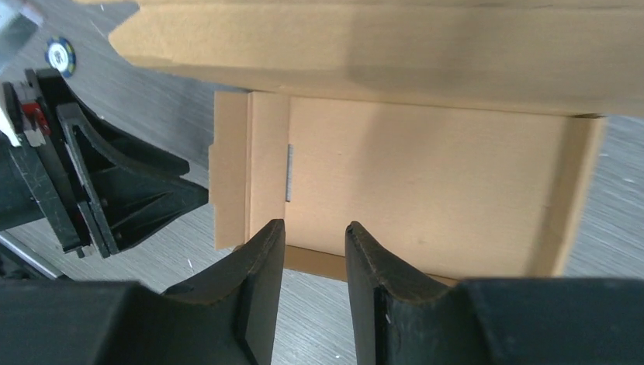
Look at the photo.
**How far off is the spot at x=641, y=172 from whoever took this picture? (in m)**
0.21

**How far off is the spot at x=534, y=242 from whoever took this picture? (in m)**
0.24

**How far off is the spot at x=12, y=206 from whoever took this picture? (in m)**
0.19

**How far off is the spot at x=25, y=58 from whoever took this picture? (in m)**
0.35

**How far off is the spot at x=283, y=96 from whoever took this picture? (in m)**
0.27

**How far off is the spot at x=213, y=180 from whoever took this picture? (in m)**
0.25

